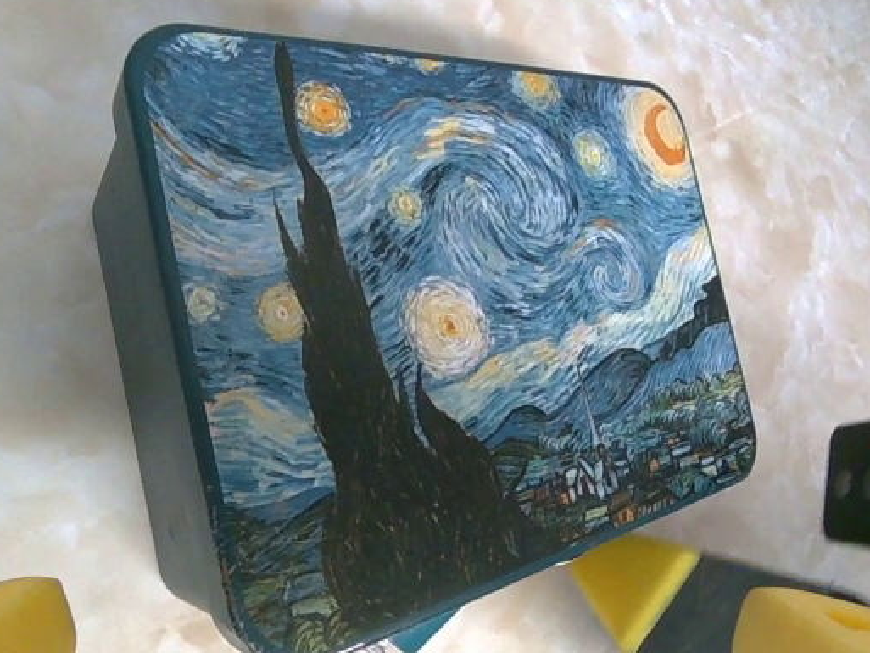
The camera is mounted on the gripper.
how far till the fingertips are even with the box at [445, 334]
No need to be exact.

3 in

